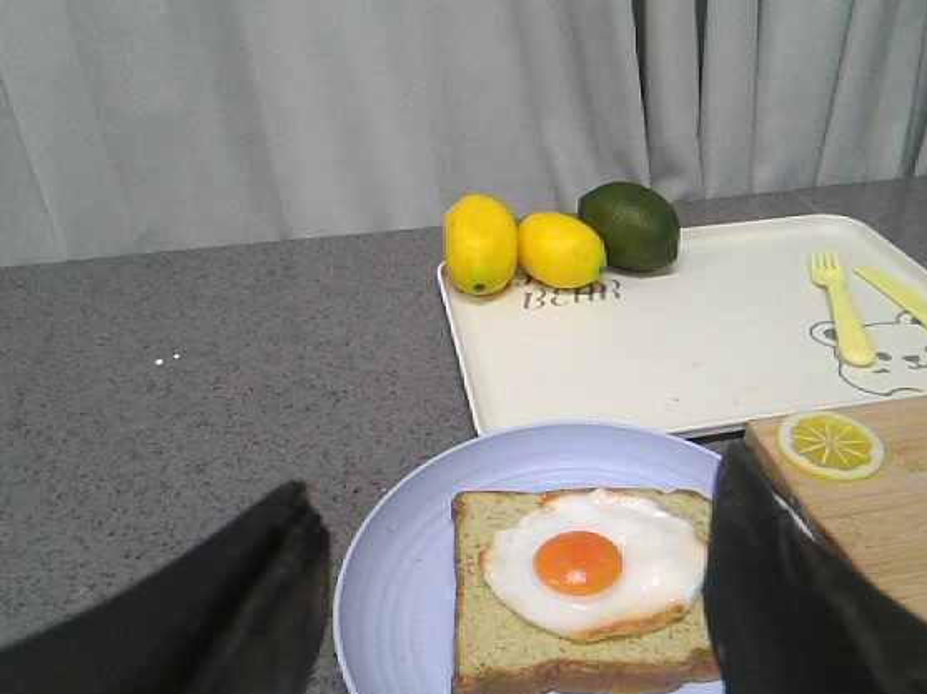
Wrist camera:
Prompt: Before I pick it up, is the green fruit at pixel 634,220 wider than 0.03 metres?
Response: yes

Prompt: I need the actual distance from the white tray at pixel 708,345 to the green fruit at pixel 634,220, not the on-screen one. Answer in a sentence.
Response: I get 0.121 metres.

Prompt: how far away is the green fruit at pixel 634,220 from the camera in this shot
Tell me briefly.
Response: 0.637 metres.

